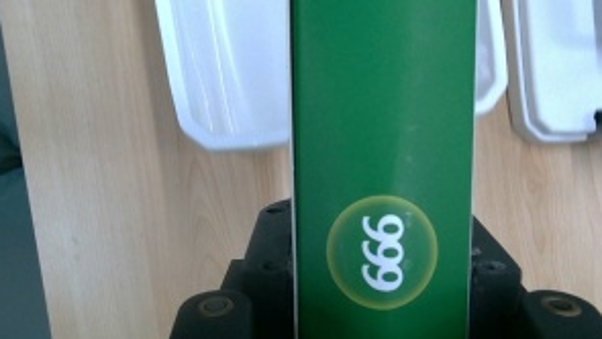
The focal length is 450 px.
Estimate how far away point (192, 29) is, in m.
0.34
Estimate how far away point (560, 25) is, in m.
0.35
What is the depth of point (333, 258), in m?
0.07
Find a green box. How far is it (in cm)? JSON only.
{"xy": [382, 19], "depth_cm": 6.5}
